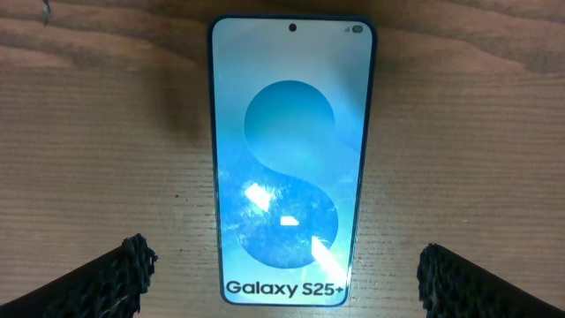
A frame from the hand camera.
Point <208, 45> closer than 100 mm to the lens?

No

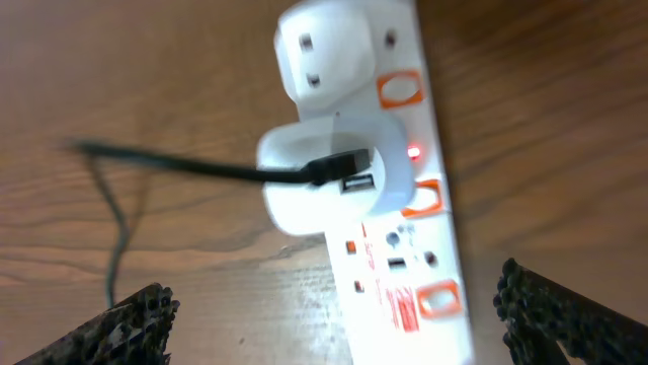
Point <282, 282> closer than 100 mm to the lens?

No

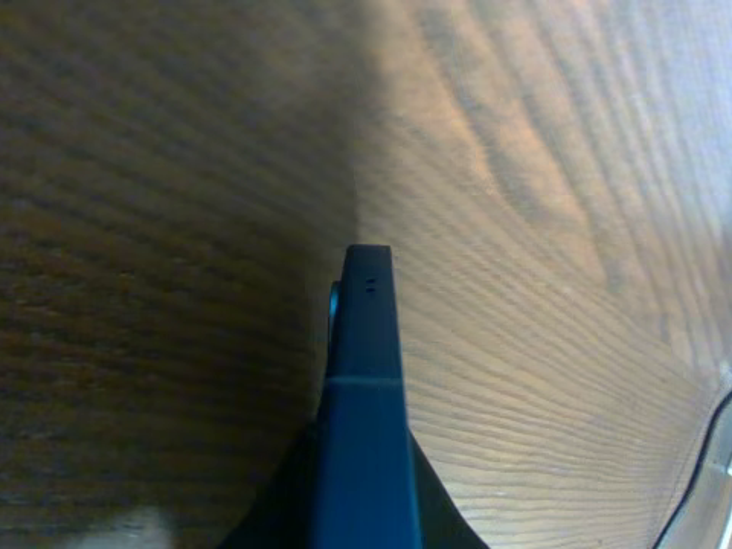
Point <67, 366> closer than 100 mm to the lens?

Yes

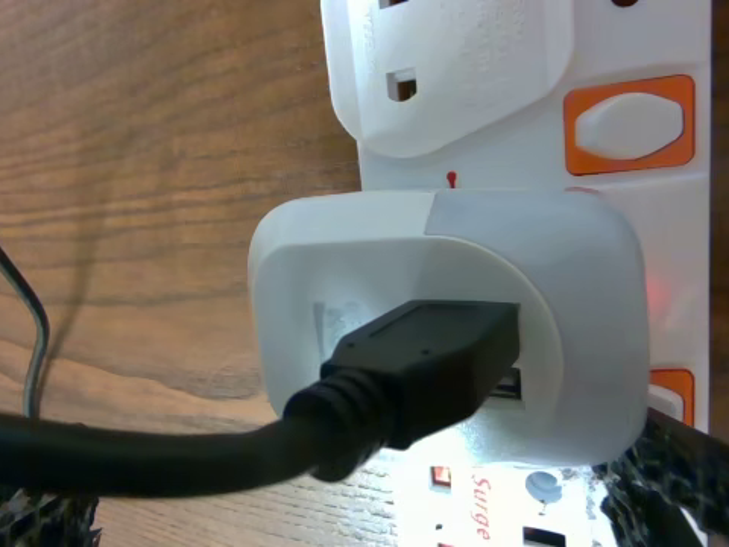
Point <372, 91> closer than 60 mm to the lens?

No

